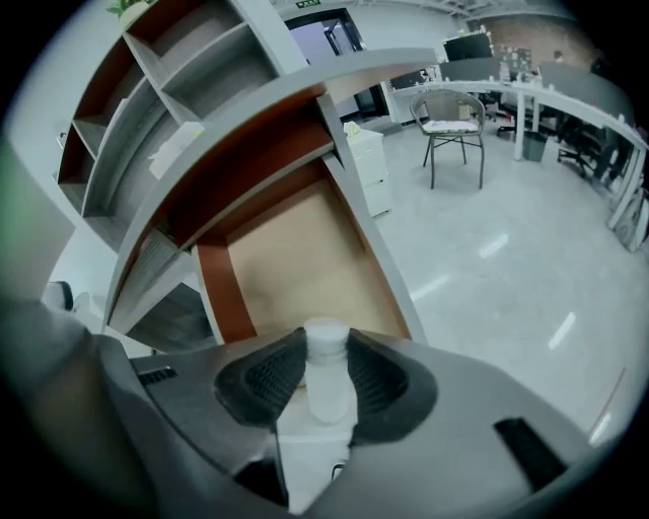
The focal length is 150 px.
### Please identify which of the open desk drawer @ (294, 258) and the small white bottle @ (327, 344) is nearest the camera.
small white bottle

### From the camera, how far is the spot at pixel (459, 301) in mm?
554

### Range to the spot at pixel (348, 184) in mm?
113

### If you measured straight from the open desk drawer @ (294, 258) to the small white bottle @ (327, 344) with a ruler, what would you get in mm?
100

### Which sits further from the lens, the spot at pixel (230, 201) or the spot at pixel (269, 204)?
spot at pixel (269, 204)

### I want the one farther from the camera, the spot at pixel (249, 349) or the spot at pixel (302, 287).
spot at pixel (302, 287)

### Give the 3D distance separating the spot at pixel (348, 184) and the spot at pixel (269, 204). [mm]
104

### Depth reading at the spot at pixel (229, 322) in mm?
147

